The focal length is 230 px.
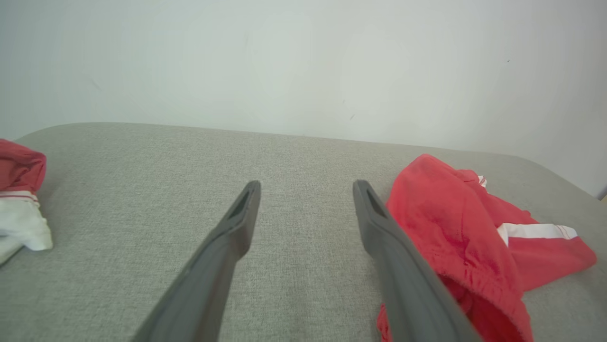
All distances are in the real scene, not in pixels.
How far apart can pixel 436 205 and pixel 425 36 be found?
1.693ft

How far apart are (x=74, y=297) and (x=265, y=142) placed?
290 mm

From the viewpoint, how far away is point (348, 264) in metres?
0.201

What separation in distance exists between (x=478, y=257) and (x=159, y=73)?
2.020 feet

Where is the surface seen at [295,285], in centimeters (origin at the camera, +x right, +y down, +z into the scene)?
(-0.6, 8.2, 18.0)

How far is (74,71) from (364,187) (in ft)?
2.179

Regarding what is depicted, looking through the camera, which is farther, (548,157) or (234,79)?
(548,157)

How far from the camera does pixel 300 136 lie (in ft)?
1.407

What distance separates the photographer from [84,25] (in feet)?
1.369

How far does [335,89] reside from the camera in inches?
21.92

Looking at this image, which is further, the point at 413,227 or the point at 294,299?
the point at 413,227

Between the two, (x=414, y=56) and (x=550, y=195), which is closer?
(x=550, y=195)

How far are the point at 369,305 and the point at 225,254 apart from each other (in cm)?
14.9

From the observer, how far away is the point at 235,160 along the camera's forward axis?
0.309m

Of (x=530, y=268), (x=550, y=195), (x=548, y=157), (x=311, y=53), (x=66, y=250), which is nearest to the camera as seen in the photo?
(x=66, y=250)

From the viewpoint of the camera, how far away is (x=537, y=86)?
2.061 feet

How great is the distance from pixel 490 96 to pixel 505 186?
0.409 m

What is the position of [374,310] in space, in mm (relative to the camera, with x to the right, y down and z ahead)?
(55, 100, 174)

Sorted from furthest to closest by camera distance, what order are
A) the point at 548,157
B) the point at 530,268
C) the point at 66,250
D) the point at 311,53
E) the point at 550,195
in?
1. the point at 548,157
2. the point at 311,53
3. the point at 550,195
4. the point at 530,268
5. the point at 66,250

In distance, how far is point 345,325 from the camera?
6.44 inches

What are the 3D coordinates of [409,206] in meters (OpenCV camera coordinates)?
(0.101, 0.024, 0.218)

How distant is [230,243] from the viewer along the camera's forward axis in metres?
0.076

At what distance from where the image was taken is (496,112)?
65.6cm
